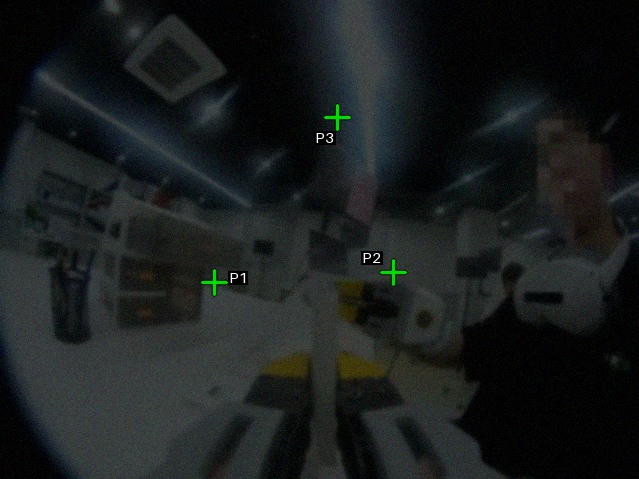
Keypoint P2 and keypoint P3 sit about 3.5 metres from each other.
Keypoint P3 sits 2.3 metres from the camera.
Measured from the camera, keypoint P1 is 3.6 metres away.
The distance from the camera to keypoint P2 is 4.6 metres.
